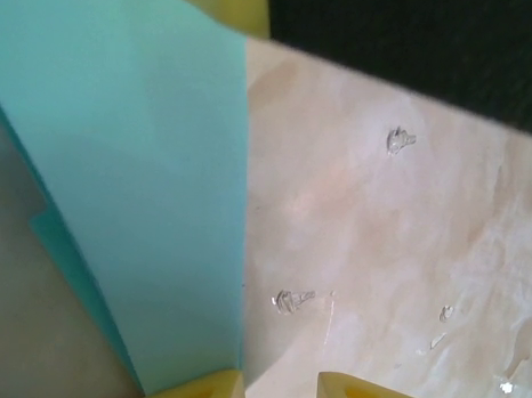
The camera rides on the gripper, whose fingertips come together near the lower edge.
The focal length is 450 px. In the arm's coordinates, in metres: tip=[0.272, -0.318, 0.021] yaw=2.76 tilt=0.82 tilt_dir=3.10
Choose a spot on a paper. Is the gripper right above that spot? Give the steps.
Paper: at (158, 179)
Spot straight below the gripper: (254, 377)
Offset right in the image ≈ -0.021 m
Offset up in the image ≈ 0.045 m
Image right, in the arm's axes = (cos(yaw), sin(yaw)) = (cos(2.76), sin(2.76)) = (-0.928, 0.372)
Image up, in the arm's axes = (-sin(yaw), cos(yaw)) = (-0.372, -0.928)
Move = offset right · image right + offset up · image up = -0.021 · (-0.928, 0.372) + 0.045 · (-0.372, -0.928) = (0.003, -0.050) m
New position = tip + move = (0.272, -0.318) + (0.003, -0.050) = (0.275, -0.368) m
Length of the move = √(0.003² + (-0.050)²) = 0.050 m
Lined up (within 0.02 m)? 0.050 ≥ 0.02, so no
